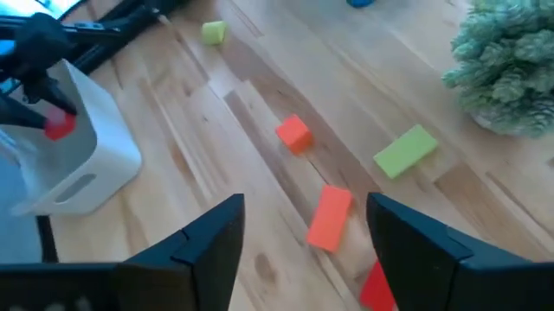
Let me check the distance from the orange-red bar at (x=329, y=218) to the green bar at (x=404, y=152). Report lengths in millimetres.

104 mm

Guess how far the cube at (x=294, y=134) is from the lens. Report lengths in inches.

12.4 in

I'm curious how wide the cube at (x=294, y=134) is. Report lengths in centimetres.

4.5 cm

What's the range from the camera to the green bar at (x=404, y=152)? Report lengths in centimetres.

29.0 cm

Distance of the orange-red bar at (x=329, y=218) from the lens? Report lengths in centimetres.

27.6 cm

